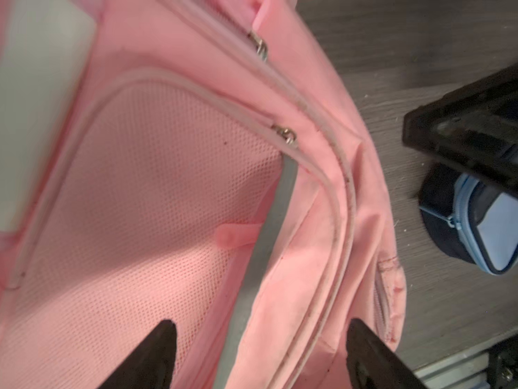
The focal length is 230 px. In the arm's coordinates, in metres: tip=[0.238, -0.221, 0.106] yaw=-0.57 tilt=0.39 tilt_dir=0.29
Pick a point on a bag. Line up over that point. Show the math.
Bag: pixel (200, 208)
Going straight down, the gripper lands at: (242, 297)
Gap right in the image ≈ -0.018 m
Gap up in the image ≈ 0.043 m
Image right, in the arm's axes = (cos(yaw), sin(yaw)) = (cos(-0.57), sin(-0.57)) = (0.842, -0.540)
Image up, in the arm's axes = (-sin(yaw), cos(yaw)) = (0.540, 0.842)
Move = gap right × image right + gap up × image up = -0.018 × (0.842, -0.540) + 0.043 × (0.540, 0.842) = (0.008, 0.046) m
Goal = tip + move = (0.238, -0.221) + (0.008, 0.046) = (0.246, -0.175) m
Length of the move = √(0.008² + 0.046²) = 0.047 m
Lined up before the move (within 0.02 m)? 0.047 ≥ 0.02, so no
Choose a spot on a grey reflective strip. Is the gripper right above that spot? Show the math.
Grey reflective strip: pixel (262, 249)
Going straight down, the gripper lands at: (242, 297)
Gap right in the image ≈ 0.011 m
Gap up in the image ≈ 0.024 m
Image right, in the arm's axes = (cos(yaw), sin(yaw)) = (cos(-0.57), sin(-0.57)) = (0.842, -0.540)
Image up, in the arm's axes = (-sin(yaw), cos(yaw)) = (0.540, 0.842)
Move = gap right × image right + gap up × image up = 0.011 × (0.842, -0.540) + 0.024 × (0.540, 0.842) = (0.022, 0.014) m
Goal = tip + move = (0.238, -0.221) + (0.022, 0.014) = (0.260, -0.207) m
Length of the move = √(0.022² + 0.014²) = 0.026 m
Lined up (within 0.02 m)? 0.026 ≥ 0.02, so no
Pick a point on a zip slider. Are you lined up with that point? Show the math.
Zip slider: pixel (286, 133)
Going straight down, the gripper lands at: (242, 297)
Gap right in the image ≈ 0.026 m
Gap up in the image ≈ 0.077 m
Image right, in the arm's axes = (cos(yaw), sin(yaw)) = (cos(-0.57), sin(-0.57)) = (0.842, -0.540)
Image up, in the arm's axes = (-sin(yaw), cos(yaw)) = (0.540, 0.842)
Move = gap right × image right + gap up × image up = 0.026 × (0.842, -0.540) + 0.077 × (0.540, 0.842) = (0.063, 0.051) m
Goal = tip + move = (0.238, -0.221) + (0.063, 0.051) = (0.301, -0.170) m
Length of the move = √(0.063² + 0.051²) = 0.081 m
Lined up (within 0.02 m)? 0.081 ≥ 0.02, so no
